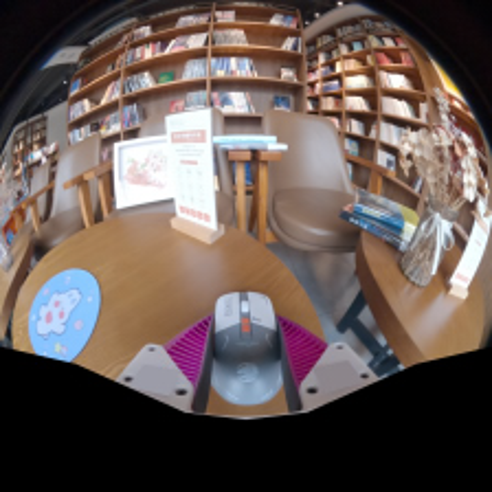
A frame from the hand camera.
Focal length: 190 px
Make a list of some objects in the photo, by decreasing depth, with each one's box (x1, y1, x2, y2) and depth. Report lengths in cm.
1. stacked book: [345, 97, 371, 112], 160.6 cm
2. stacked book: [211, 92, 255, 114], 131.7 cm
3. brown leather chair: [264, 110, 360, 253], 86.3 cm
4. brown leather chair: [110, 108, 235, 226], 73.8 cm
5. white framed picture: [114, 136, 174, 209], 65.6 cm
6. stacked book: [340, 189, 420, 250], 34.7 cm
7. white menu sign: [167, 108, 217, 231], 24.6 cm

